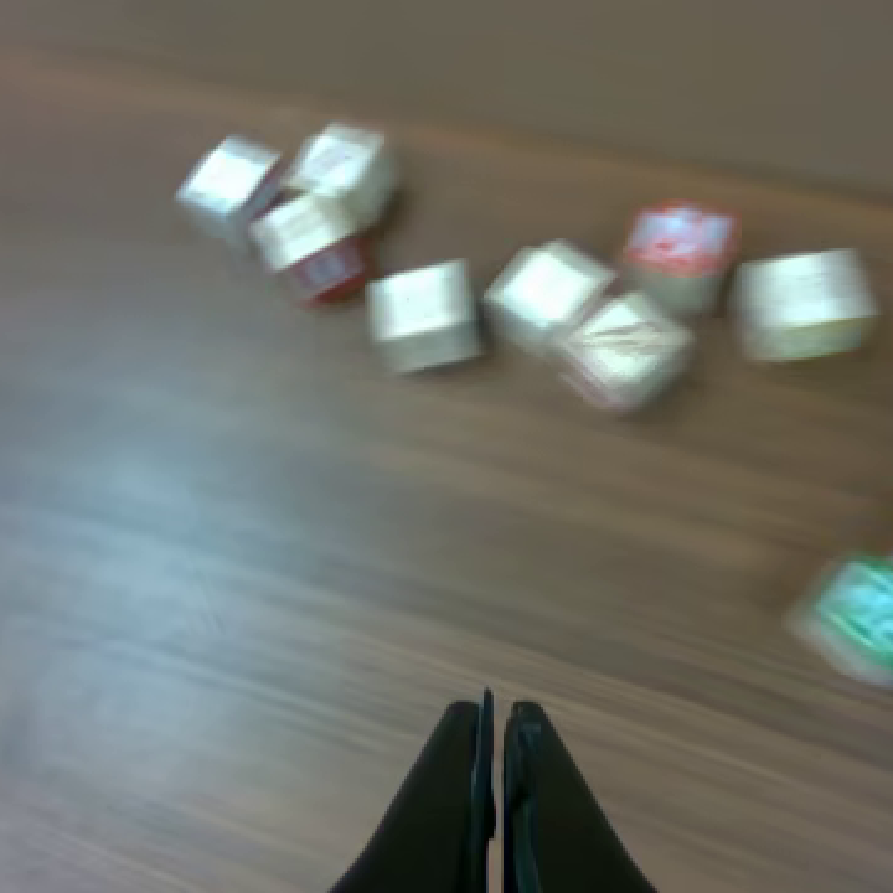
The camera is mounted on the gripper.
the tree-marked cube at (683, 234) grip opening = 4 cm.
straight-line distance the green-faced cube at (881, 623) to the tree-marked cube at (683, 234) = 15 cm.
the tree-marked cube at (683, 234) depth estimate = 30 cm.
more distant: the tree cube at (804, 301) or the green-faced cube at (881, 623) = The tree cube.
